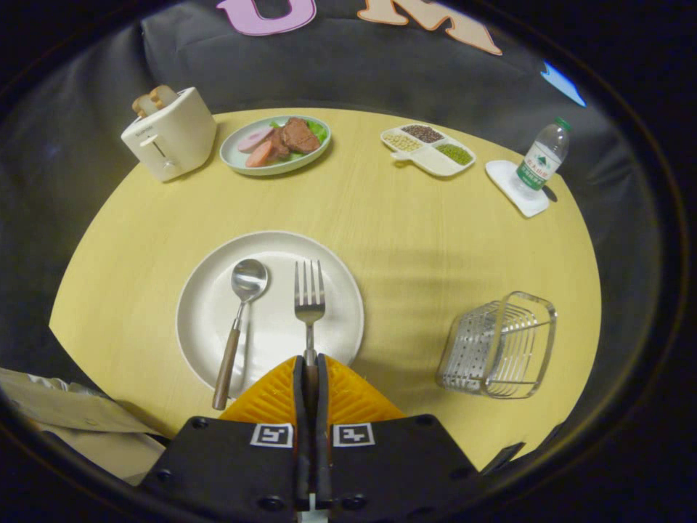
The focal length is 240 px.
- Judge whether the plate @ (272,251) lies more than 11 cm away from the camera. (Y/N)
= Y
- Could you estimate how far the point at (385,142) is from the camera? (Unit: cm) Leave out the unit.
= 38.7
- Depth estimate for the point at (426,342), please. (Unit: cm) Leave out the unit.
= 24.7
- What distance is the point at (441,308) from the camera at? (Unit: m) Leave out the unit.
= 0.265
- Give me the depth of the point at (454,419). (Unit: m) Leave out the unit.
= 0.201
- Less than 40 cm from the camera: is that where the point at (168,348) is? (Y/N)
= Y
